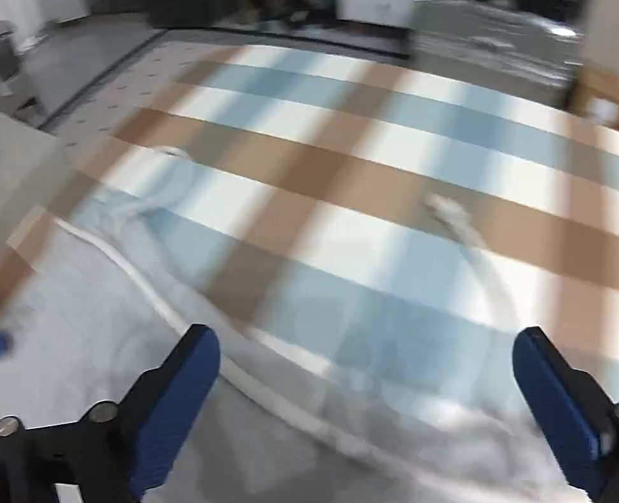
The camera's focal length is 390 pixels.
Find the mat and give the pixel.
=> (357, 173)
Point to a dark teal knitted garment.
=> no dark teal knitted garment in view
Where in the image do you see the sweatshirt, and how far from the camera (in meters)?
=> (103, 351), 0.26 metres
